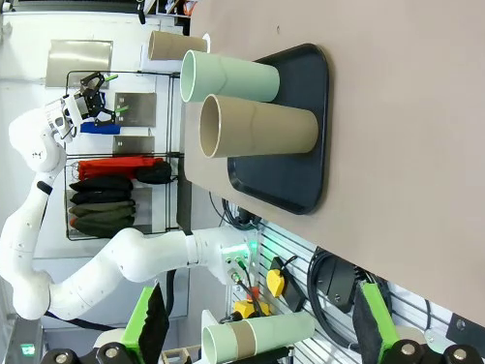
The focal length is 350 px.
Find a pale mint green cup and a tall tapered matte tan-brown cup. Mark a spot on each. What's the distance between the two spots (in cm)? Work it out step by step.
Pale mint green cup: pixel (208, 74), depth ≈ 51.7 cm
Tall tapered matte tan-brown cup: pixel (236, 127), depth ≈ 43.3 cm
Difference in the image plane ≈ 11.2 cm
Depth difference = 51.7 − 43.3 = 8.4 cm
Total distance = √(difference in the image plane² + depth difference²) = √(11.2² + 8.4²) = 14.0 cm
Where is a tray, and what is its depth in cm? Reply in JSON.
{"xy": [288, 181], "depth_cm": 57.9}
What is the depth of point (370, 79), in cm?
40.2
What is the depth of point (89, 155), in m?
3.95
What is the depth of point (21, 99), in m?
3.57
